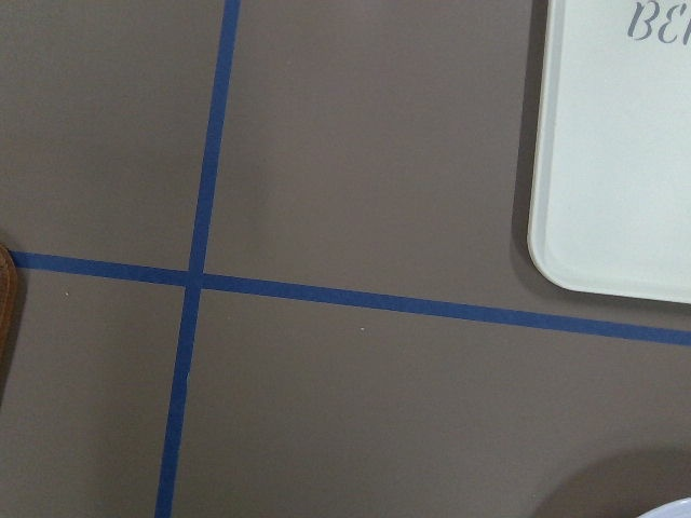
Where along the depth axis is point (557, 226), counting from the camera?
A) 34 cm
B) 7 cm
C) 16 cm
A
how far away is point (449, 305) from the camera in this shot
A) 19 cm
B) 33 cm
B
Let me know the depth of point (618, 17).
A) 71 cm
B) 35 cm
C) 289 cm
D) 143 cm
B
